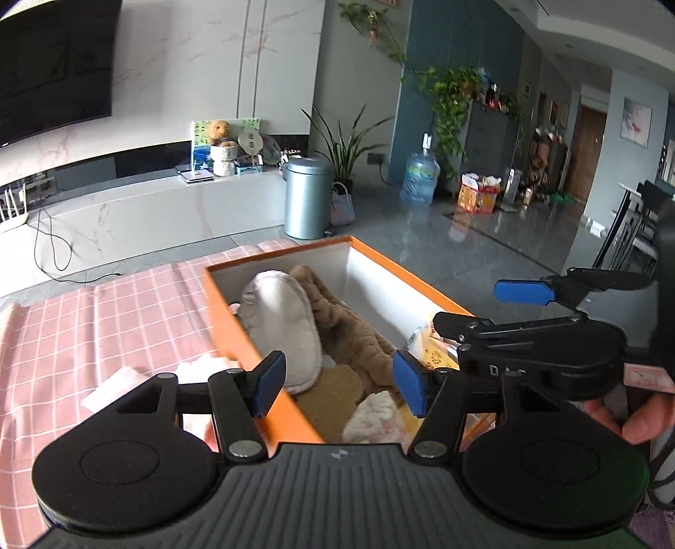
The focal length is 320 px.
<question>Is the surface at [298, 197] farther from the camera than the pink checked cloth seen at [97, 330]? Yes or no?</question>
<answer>Yes.</answer>
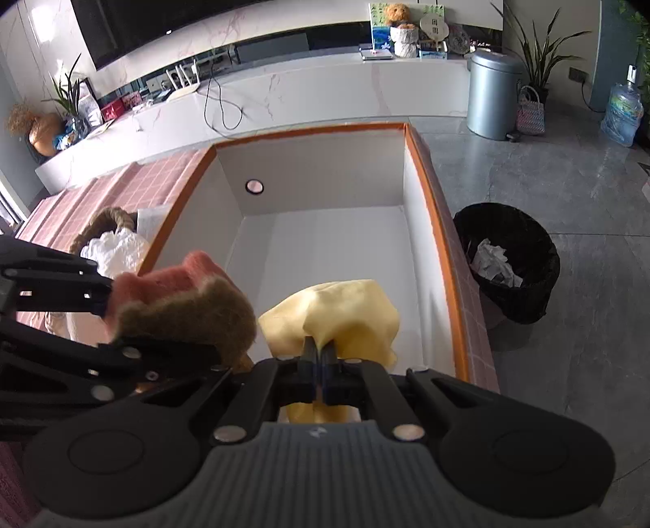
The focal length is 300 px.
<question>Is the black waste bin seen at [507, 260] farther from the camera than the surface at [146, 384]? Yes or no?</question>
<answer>Yes.</answer>
